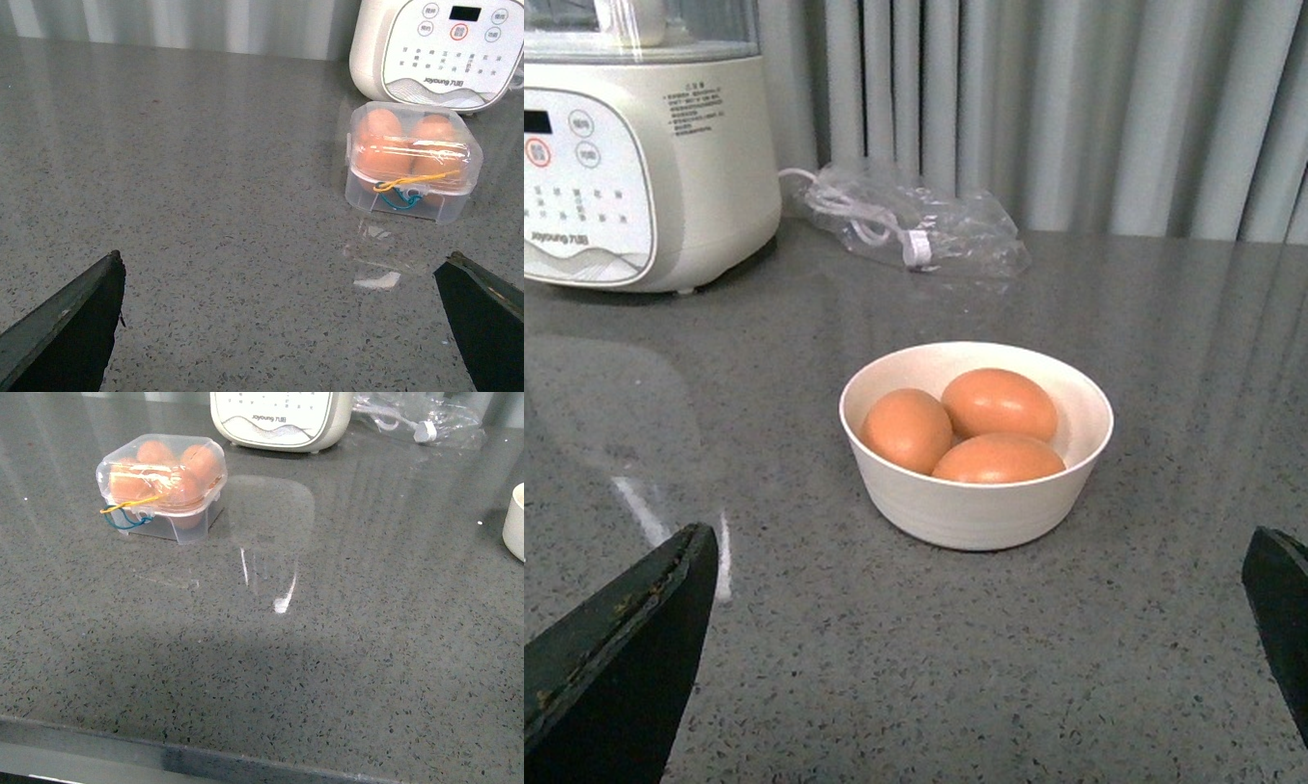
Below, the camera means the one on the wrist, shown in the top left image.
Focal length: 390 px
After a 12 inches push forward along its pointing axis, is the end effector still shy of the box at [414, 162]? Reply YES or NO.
NO.

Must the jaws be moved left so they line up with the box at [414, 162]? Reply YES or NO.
NO.

